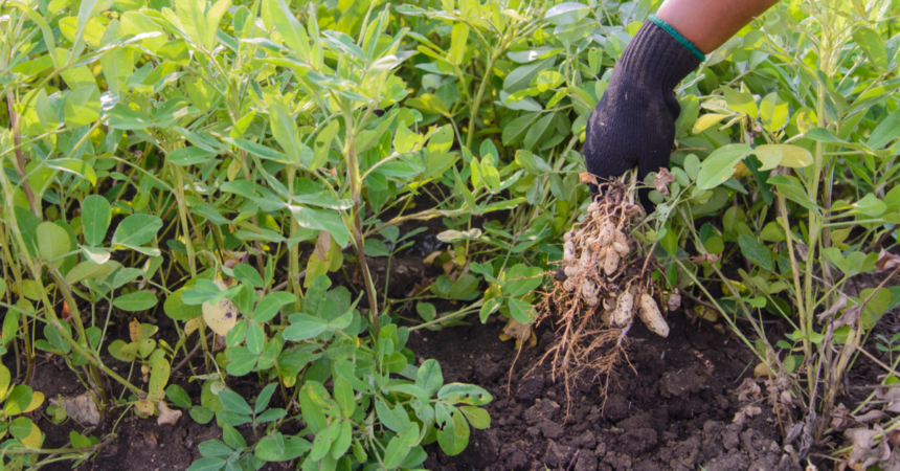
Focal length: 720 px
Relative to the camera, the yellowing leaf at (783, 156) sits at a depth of 59.8 cm.
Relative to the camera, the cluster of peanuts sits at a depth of 68.5 cm.
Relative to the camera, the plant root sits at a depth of 71.9 cm.
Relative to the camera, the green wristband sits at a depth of 71.6 cm.
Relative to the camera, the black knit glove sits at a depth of 73.8 cm.
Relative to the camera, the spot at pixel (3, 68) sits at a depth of 57.4 cm.
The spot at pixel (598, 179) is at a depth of 78.0 cm.
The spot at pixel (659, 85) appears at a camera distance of 74.2 cm.
